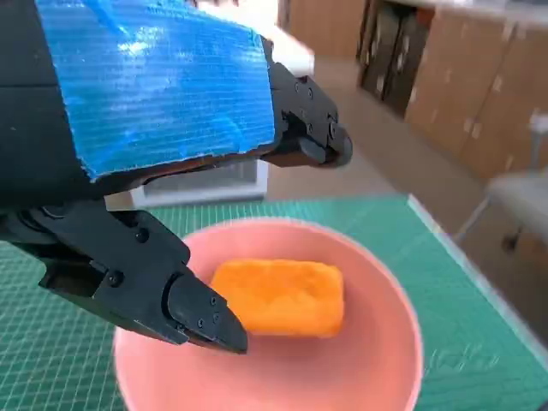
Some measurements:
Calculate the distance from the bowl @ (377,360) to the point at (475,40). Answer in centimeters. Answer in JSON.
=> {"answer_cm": 225.9}
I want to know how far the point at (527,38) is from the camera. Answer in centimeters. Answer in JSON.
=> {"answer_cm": 161.9}
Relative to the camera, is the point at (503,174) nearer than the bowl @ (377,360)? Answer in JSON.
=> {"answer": false}
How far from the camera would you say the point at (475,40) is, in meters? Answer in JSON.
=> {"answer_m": 1.904}
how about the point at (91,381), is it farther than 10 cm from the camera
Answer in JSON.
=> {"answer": true}
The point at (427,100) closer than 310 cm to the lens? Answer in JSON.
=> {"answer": true}
